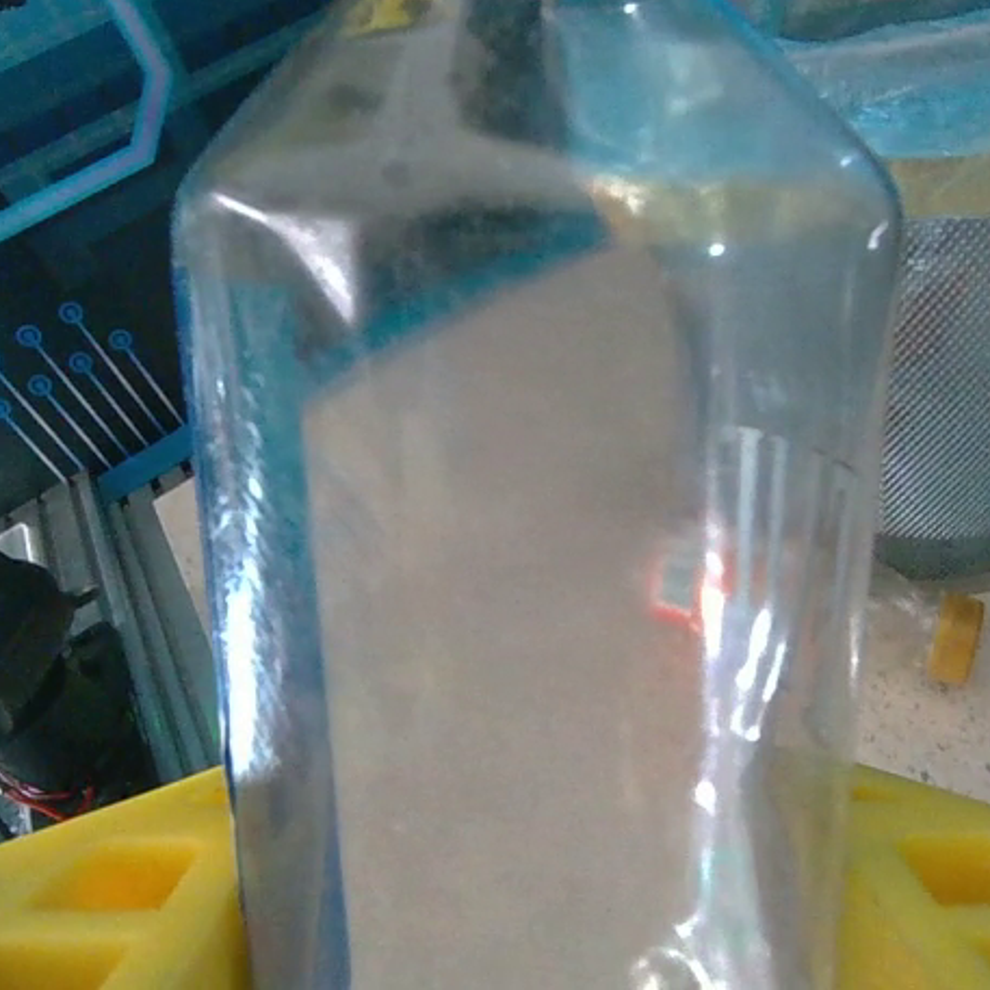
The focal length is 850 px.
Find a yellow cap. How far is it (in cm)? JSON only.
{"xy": [960, 611], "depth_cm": 36.9}
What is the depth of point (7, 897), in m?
0.061
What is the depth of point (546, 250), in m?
0.066
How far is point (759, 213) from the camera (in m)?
0.065
